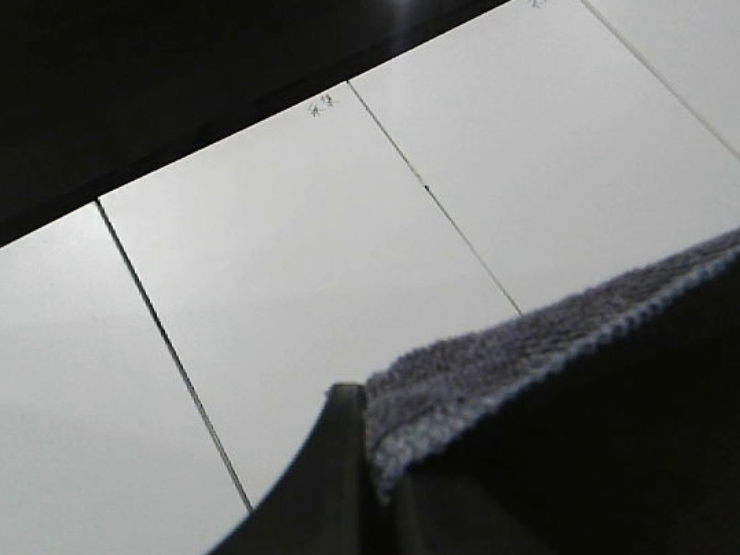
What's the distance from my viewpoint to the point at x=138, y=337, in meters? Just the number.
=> 0.897
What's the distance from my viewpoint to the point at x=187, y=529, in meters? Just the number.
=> 0.823
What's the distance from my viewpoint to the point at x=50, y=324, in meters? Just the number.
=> 0.900
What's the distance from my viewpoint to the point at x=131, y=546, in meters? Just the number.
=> 0.814
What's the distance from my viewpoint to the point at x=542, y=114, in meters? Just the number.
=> 1.024
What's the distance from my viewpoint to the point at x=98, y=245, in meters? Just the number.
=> 0.942
